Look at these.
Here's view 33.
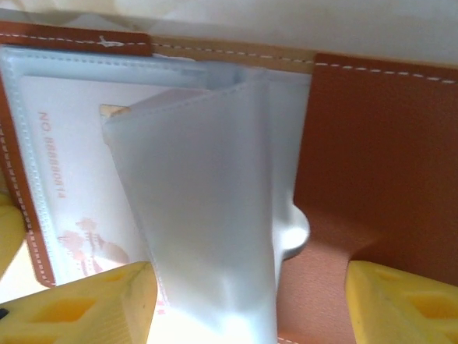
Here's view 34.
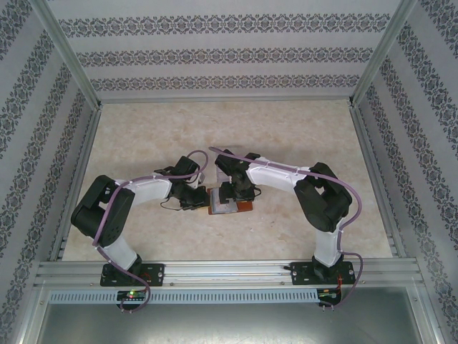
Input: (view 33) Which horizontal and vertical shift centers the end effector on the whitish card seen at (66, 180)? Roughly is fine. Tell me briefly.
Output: 6 cm left and 2 cm up, roughly.
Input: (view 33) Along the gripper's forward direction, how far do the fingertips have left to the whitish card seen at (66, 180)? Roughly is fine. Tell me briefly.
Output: About 2 cm along the axis.
